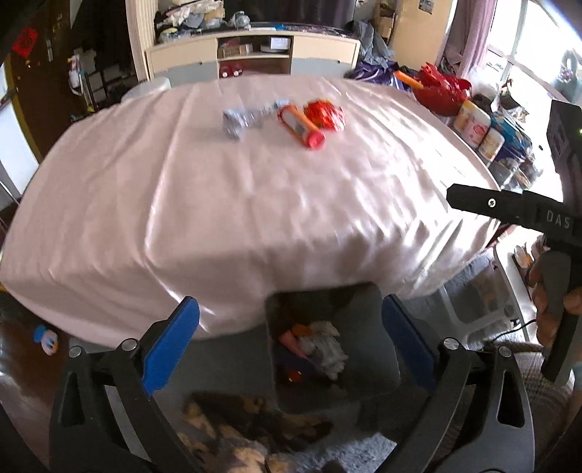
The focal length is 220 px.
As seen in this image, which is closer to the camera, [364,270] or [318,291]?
[364,270]

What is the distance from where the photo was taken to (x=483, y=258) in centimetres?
67.8

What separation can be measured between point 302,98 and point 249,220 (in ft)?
1.106

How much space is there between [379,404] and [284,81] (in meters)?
0.837

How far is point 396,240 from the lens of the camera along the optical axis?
0.249 m

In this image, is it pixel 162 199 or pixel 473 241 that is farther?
pixel 473 241

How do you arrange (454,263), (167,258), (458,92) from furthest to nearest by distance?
(458,92) → (454,263) → (167,258)

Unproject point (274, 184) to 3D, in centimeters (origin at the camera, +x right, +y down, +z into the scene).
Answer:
(-1.9, -5.7, 24.9)

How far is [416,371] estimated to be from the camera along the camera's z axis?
0.066 m

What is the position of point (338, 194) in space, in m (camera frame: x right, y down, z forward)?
(0.053, -0.045, 0.248)

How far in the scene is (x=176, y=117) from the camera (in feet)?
1.093

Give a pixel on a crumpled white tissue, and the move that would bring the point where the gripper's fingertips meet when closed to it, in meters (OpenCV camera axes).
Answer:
(327, 349), offset (0.083, 0.230, 0.330)

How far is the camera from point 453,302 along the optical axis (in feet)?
1.881

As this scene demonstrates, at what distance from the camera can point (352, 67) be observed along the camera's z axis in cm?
128.8

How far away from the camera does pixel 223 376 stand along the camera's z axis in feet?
1.400

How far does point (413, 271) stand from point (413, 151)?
0.696 ft

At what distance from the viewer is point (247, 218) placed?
21.8 cm

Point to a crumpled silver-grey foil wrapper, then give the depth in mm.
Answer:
[236, 122], 284 mm

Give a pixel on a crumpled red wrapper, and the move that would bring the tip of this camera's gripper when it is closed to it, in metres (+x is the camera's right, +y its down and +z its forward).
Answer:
[326, 115], offset (0.054, -0.221, 0.183)

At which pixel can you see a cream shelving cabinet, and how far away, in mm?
[255,55], 1178 mm

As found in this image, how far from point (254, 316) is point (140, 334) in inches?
8.69

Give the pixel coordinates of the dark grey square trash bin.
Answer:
[367, 338]

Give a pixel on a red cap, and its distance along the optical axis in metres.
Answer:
[315,140], 0.287 metres
